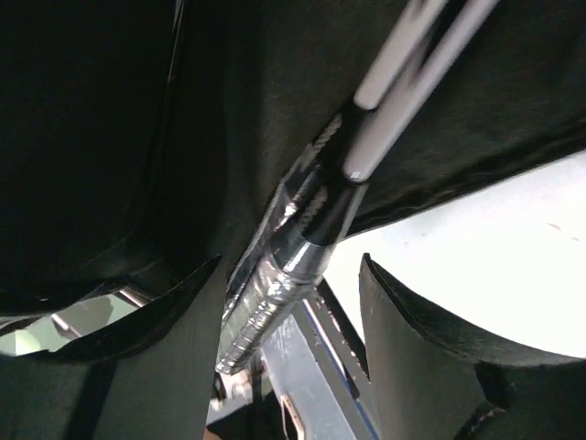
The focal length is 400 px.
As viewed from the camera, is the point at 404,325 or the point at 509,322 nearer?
the point at 404,325

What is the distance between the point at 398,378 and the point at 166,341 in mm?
54

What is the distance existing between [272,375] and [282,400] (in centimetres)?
6.7

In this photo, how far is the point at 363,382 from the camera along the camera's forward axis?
15.01 inches

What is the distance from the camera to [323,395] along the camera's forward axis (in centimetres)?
51.5

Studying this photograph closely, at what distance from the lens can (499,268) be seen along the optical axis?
0.603 feet

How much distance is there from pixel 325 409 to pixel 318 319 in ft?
0.535

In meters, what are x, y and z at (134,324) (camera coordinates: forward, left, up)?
(0.086, 0.035, -0.023)

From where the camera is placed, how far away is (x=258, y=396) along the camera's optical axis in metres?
1.132

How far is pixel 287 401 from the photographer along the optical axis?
0.750 m

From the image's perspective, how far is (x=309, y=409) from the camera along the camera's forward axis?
0.614 meters

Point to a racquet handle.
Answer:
[257, 321]

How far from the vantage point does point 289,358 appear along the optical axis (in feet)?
2.083

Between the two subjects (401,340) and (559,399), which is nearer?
(559,399)

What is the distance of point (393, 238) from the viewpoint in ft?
0.853

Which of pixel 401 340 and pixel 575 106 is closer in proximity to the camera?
pixel 401 340

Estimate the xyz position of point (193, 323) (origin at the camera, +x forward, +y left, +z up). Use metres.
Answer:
(0.099, 0.025, -0.026)

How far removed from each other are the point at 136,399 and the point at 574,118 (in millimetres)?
151
